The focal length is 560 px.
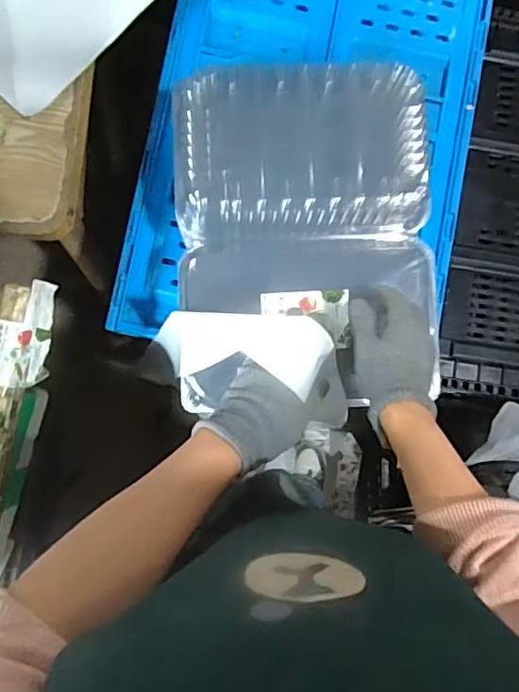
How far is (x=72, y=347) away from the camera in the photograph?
124.8cm

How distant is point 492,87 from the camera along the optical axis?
87.6cm

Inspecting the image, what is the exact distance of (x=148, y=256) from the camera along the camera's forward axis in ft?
2.23

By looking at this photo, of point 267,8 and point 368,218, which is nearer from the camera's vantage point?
point 368,218

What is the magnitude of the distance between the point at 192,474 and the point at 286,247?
0.915 ft

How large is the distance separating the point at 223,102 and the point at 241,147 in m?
0.05

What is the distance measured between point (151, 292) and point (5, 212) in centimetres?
18.1

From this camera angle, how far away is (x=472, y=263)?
0.85 m

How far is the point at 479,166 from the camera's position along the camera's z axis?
0.86 meters

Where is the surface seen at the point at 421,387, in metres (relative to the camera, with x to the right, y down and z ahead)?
(0.139, 0.035, 0.477)

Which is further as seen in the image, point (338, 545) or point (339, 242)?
point (339, 242)

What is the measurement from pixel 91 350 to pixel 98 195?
1.163 feet

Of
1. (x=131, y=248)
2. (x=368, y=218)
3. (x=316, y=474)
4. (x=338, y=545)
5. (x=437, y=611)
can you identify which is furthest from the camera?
(x=316, y=474)

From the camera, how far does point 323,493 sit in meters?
1.26

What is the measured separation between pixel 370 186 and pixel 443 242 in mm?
191

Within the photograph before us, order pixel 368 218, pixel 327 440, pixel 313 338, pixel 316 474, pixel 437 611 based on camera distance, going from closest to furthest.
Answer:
pixel 437 611 < pixel 313 338 < pixel 368 218 < pixel 327 440 < pixel 316 474

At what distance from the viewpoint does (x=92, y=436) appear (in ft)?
4.22

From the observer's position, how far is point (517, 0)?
1.06 meters

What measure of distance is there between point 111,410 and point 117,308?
692mm

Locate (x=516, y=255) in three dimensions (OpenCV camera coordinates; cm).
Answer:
(39.0, -13.7, 84.4)

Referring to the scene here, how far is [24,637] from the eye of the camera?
0.27 metres

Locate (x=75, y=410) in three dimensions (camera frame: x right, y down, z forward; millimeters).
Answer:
(-417, 147, 1264)

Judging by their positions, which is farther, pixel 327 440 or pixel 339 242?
pixel 327 440
